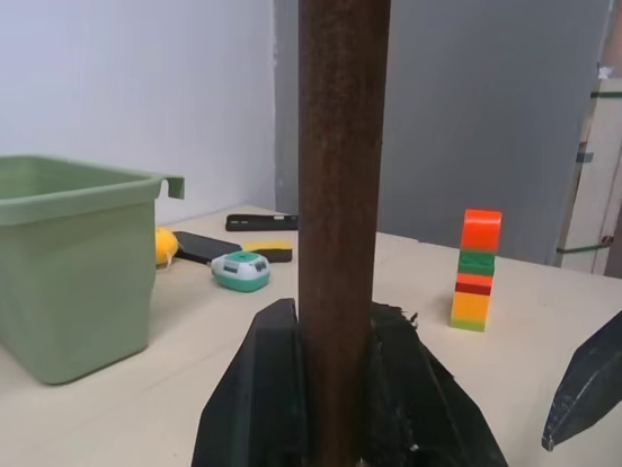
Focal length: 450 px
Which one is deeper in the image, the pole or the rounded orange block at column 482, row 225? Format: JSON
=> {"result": "rounded orange block"}
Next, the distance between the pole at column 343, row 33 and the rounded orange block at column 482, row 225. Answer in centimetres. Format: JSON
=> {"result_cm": 37.1}
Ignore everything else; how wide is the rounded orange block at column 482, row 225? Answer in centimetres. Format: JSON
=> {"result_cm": 3.0}
